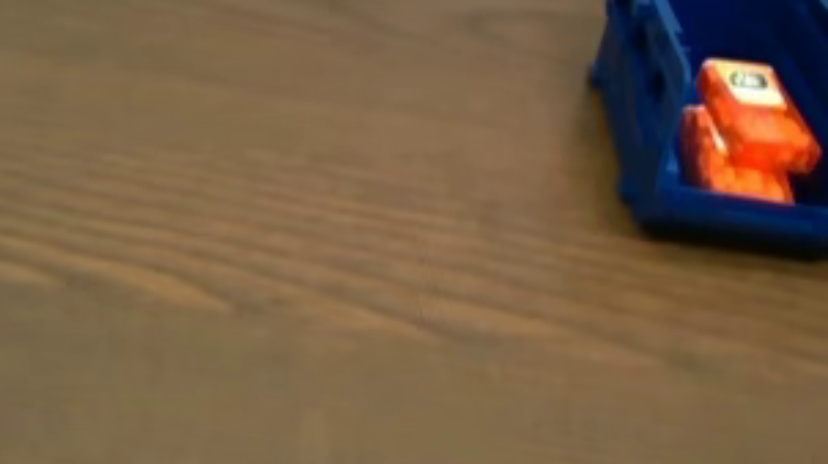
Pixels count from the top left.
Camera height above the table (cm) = 24
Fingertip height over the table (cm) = 16
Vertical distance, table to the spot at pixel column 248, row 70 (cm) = 0
